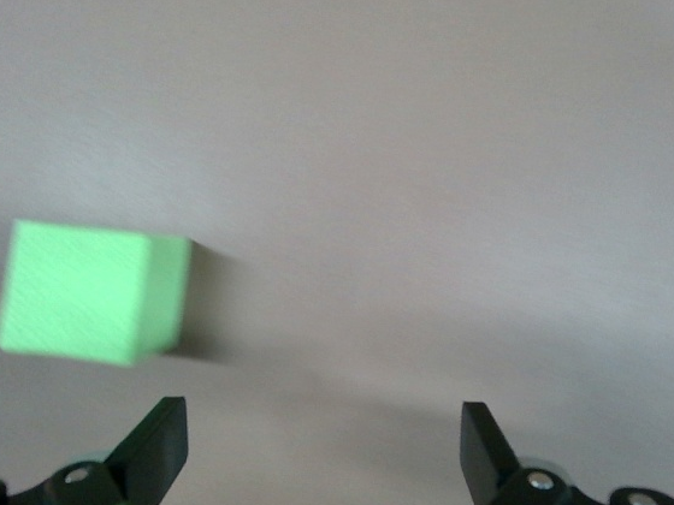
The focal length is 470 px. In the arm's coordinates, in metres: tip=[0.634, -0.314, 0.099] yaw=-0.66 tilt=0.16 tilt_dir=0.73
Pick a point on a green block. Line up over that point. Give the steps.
Green block: at (89, 293)
Going straight down, the gripper lands at: (331, 369)
Gap right in the image ~ -0.107 m
Gap up in the image ~ 0.047 m
Image right, in the arm's axes = (cos(yaw), sin(yaw)) = (cos(-0.66), sin(-0.66)) = (0.790, -0.613)
Image up, in the arm's axes = (-sin(yaw), cos(yaw)) = (0.613, 0.790)
Move = gap right * image right + gap up * image up = -0.107 * (0.790, -0.613) + 0.047 * (0.613, 0.790) = (-0.056, 0.103) m
Target = tip + move = (0.634, -0.314) + (-0.056, 0.103) = (0.578, -0.211) m
Length of the move = sqrt((-0.056)**2 + 0.103**2) = 0.117 m
Lined up before moving (within 0.02 m)? 0.117 >= 0.02, so no
